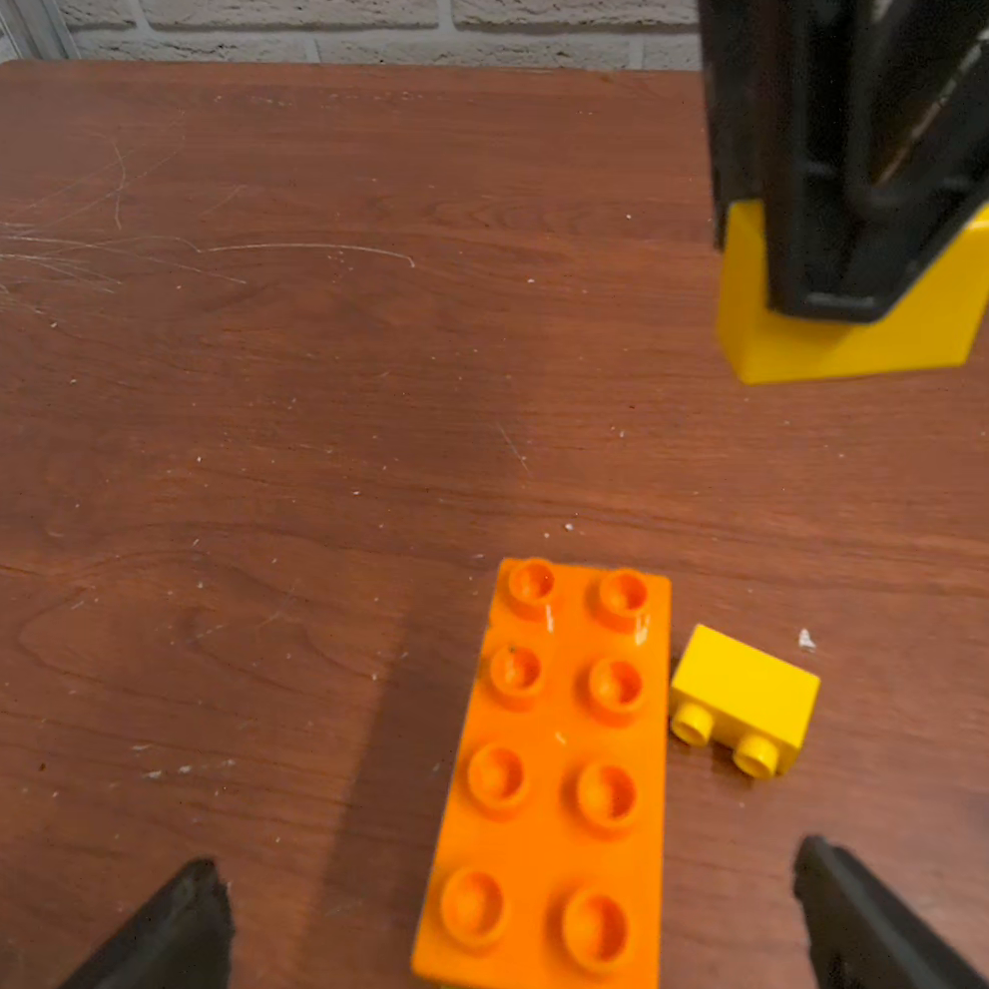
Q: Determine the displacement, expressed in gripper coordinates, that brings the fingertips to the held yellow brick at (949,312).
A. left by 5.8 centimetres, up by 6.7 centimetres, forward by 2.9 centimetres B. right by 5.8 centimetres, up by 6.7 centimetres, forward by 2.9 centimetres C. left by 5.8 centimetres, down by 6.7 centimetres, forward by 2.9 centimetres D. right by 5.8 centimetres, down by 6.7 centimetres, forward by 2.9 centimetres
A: B
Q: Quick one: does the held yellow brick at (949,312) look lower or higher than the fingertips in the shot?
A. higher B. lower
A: A
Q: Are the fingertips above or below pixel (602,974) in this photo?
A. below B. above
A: B
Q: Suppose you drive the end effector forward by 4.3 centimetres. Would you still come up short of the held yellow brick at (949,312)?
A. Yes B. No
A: B
